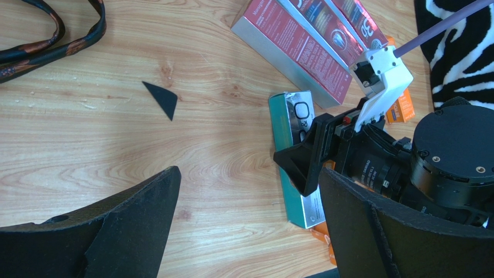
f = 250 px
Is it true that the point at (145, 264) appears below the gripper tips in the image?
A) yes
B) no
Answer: A)
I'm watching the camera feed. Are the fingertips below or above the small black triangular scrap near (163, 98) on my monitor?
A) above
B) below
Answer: B)
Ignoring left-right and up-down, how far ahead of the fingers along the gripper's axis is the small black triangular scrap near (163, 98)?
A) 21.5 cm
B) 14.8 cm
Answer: B)
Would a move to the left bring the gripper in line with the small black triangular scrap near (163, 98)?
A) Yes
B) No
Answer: A)
